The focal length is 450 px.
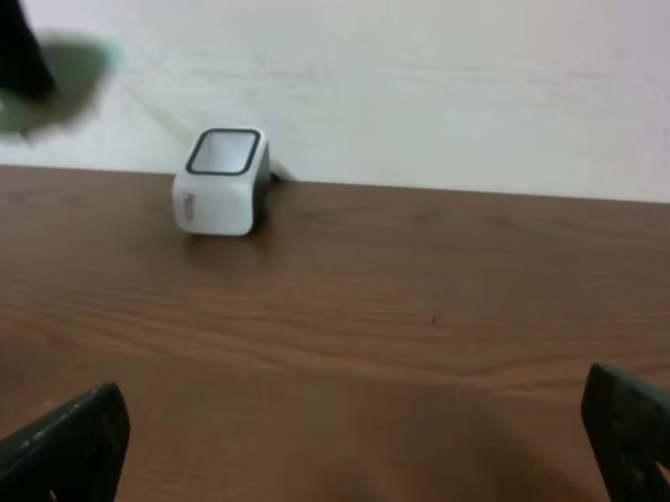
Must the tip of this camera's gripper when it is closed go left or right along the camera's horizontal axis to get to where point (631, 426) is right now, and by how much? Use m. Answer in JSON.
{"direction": "right", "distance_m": 0.051}

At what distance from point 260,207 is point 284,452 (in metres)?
0.310

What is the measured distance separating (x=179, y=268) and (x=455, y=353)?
0.896 ft

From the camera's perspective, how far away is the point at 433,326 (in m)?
0.366

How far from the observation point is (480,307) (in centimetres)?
38.7

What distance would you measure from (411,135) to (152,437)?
43.9 cm

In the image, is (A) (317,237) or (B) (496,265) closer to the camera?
(B) (496,265)

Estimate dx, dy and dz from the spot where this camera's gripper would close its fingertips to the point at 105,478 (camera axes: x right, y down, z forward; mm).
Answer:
(-46, 10, -7)

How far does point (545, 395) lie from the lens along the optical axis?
1.003 ft

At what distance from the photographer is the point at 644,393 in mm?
76

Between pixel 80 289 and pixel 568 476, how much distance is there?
0.413 m

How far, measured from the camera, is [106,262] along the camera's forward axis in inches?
17.99

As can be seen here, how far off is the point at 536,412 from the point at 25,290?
1.445 feet

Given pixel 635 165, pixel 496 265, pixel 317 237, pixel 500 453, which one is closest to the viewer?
pixel 500 453

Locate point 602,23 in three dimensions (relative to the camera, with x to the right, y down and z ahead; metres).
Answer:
(0.283, -0.242, 0.469)

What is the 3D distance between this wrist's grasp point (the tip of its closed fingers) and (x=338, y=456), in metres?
0.196

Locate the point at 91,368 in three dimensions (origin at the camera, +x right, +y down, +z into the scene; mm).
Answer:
(-178, 86, 333)

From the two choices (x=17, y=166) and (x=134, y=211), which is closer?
(x=134, y=211)

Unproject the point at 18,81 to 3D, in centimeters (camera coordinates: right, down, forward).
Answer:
(-17.8, -9.6, 25.6)

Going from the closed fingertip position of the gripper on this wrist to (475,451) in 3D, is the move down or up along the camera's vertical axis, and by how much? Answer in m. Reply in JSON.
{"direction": "down", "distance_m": 0.086}

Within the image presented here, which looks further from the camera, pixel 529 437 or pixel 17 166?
pixel 17 166

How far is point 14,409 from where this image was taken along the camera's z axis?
302 millimetres

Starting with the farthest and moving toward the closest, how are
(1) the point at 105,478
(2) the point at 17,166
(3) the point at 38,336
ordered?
(2) the point at 17,166, (3) the point at 38,336, (1) the point at 105,478

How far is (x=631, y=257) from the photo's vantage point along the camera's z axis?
451mm

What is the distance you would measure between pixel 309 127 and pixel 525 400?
417 mm

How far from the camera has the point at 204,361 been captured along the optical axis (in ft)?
1.111

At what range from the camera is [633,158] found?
1.750ft
